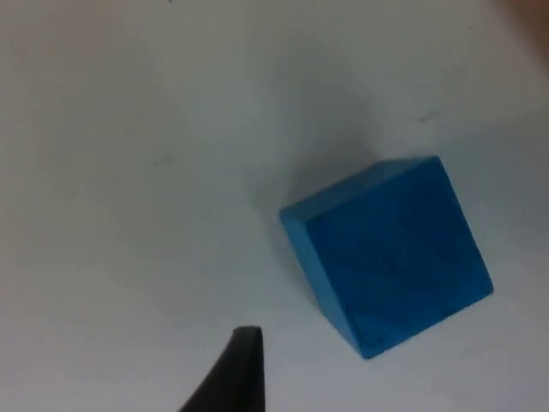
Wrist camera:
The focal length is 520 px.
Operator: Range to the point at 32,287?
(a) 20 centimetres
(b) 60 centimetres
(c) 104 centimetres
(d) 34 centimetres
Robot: (a)
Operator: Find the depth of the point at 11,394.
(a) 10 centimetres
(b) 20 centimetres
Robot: (b)
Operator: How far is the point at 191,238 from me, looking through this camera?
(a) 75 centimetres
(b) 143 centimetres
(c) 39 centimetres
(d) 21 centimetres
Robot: (d)
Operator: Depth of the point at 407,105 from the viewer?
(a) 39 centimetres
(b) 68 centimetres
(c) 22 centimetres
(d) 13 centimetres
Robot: (c)
